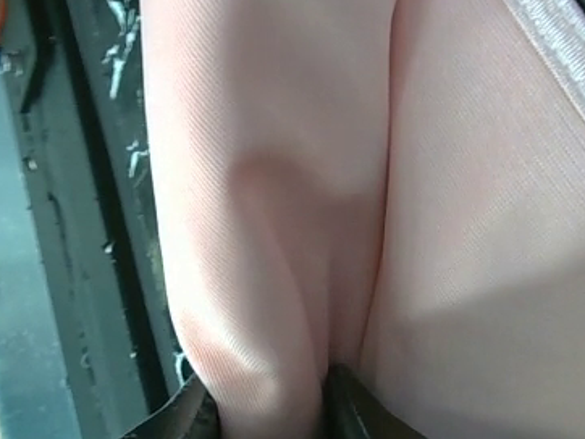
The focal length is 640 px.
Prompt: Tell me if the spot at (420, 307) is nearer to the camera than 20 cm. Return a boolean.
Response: True

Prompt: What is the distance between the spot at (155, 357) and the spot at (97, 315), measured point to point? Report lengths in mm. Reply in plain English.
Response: Straight-line distance, the spot at (155, 357) to the spot at (97, 315): 58 mm.

